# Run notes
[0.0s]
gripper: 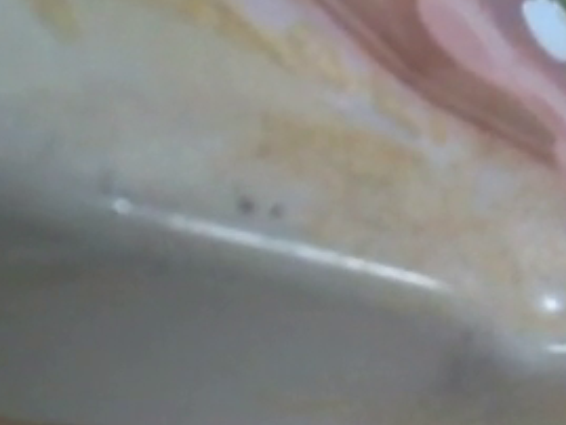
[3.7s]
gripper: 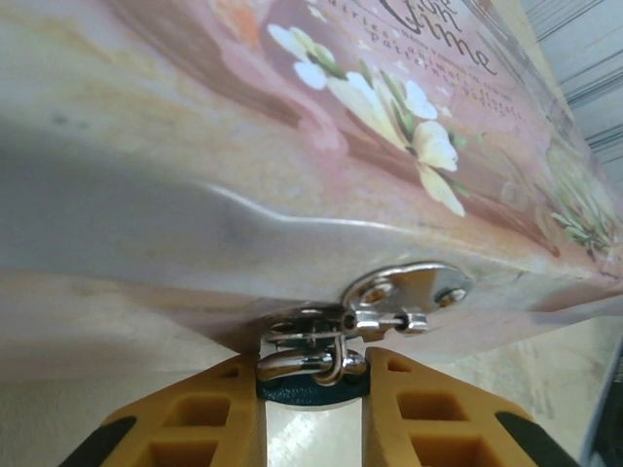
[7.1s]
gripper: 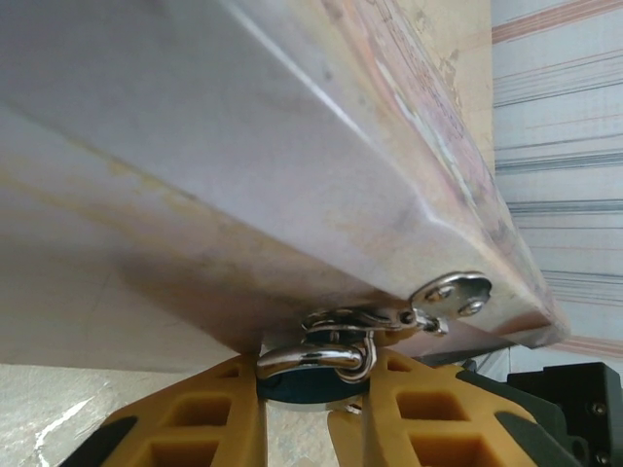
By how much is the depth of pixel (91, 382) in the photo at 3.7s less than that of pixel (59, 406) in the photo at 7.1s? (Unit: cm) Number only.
2.8
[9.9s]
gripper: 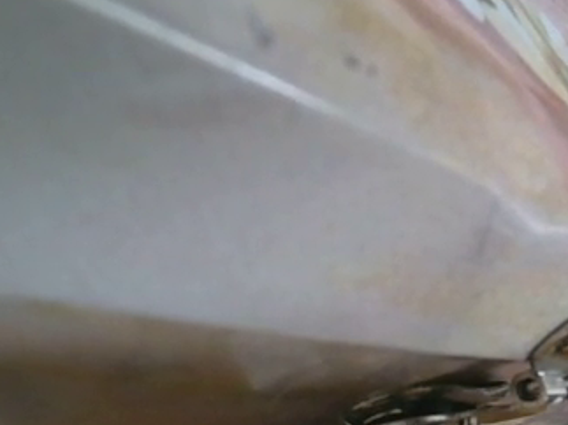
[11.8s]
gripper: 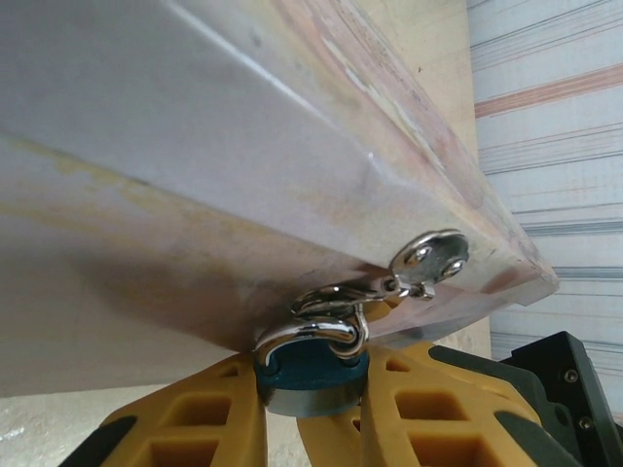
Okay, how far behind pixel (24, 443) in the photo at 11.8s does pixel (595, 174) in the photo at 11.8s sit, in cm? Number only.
43.6
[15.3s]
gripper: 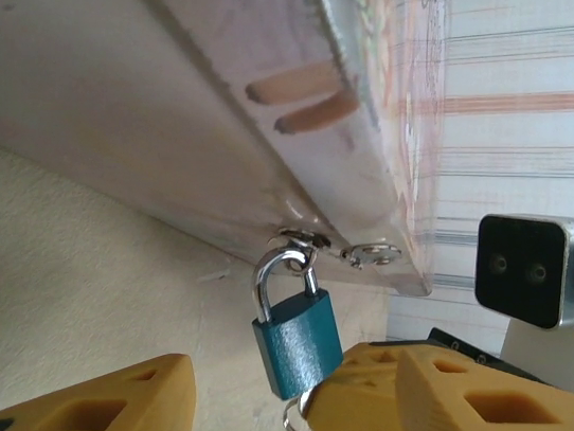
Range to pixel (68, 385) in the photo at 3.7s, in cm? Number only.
11.9
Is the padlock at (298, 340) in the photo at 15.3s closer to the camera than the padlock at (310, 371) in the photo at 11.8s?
No.
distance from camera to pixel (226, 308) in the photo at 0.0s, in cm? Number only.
3.3
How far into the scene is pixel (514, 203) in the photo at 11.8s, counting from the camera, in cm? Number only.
65.0
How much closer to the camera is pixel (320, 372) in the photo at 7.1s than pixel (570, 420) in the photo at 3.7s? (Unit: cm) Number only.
21.2
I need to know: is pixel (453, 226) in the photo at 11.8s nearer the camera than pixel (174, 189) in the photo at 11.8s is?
No.
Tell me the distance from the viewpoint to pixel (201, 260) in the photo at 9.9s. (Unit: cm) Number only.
5.2
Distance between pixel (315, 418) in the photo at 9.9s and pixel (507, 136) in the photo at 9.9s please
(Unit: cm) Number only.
4.3
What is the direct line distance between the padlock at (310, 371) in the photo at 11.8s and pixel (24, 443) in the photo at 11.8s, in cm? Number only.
13.7
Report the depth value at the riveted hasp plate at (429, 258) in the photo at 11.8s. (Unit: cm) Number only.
7.1
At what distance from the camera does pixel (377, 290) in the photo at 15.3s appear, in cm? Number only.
55.2
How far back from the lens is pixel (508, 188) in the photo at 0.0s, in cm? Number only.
4.2
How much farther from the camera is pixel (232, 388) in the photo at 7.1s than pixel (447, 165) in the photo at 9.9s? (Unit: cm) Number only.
2.4
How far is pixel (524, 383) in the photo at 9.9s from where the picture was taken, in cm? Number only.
7.9
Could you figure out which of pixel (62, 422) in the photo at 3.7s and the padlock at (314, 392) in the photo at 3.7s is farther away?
pixel (62, 422) in the photo at 3.7s
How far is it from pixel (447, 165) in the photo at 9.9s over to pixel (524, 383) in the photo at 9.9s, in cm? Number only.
4.2
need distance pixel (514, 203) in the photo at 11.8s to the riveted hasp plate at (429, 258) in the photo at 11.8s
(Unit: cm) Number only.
67.1
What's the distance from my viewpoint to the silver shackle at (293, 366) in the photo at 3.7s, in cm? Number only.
7.0
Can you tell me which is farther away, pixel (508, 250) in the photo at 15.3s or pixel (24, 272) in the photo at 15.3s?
pixel (508, 250) in the photo at 15.3s
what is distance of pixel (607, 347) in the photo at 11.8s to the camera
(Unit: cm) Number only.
57.3
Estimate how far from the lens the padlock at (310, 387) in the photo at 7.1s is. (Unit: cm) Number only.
7.8
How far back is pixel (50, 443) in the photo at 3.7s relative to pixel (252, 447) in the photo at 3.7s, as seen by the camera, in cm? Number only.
4.9
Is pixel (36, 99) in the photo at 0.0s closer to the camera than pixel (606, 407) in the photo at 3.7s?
Yes.
